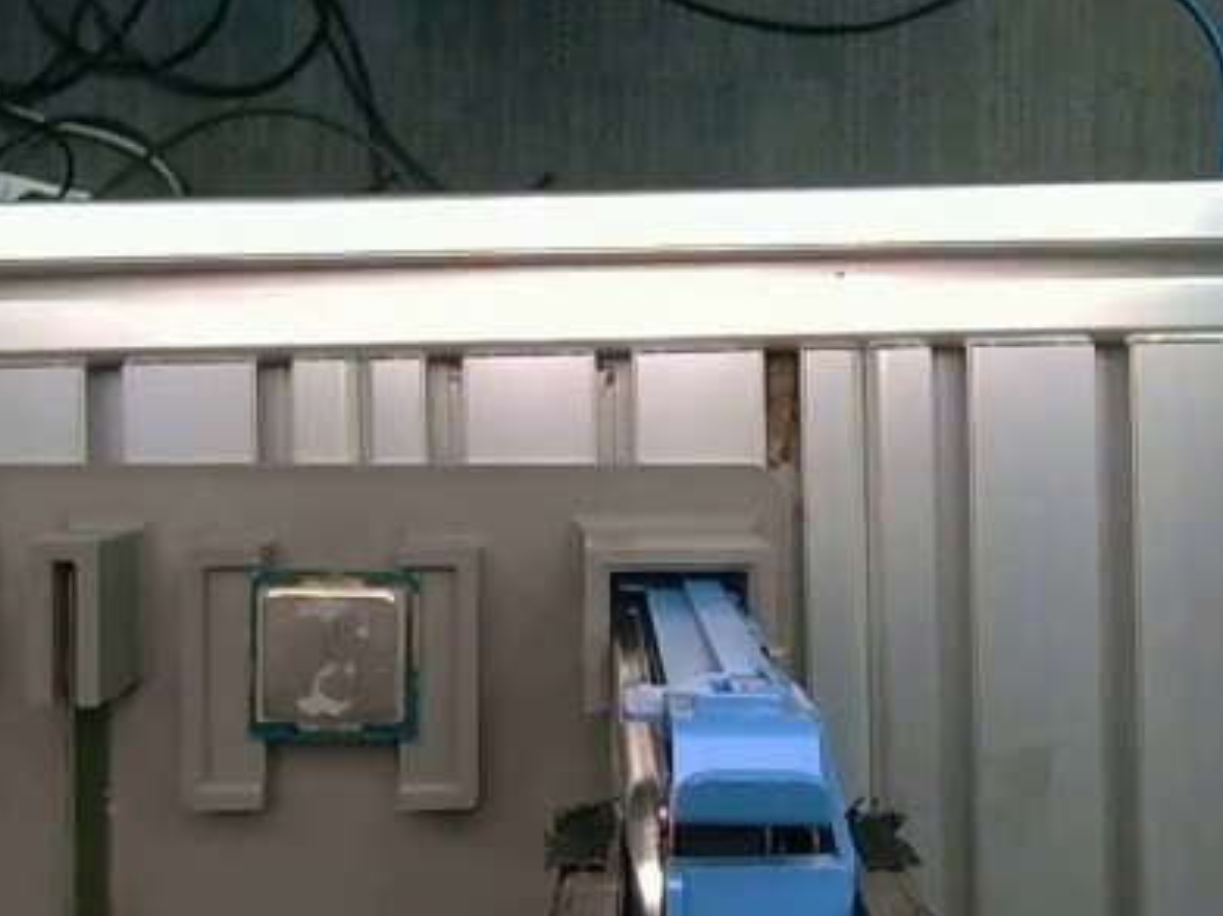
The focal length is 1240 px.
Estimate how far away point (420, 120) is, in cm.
111.7
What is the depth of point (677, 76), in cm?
112.8
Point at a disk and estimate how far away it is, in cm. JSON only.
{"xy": [752, 905], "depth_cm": 12.9}
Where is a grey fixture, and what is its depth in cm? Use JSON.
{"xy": [489, 533], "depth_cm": 28.2}
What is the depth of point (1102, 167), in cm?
114.8
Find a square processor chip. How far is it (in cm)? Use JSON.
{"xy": [336, 654], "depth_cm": 26.8}
